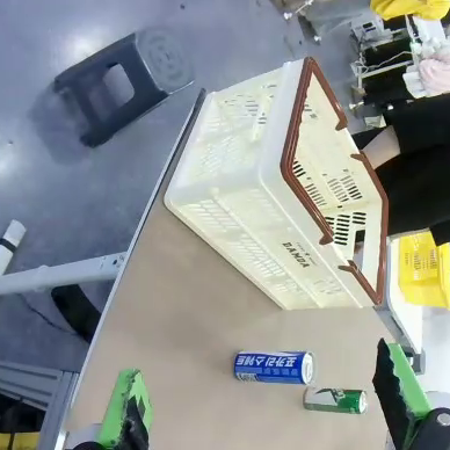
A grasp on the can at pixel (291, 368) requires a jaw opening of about 1.8 inches.
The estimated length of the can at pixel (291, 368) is 5.1 inches.
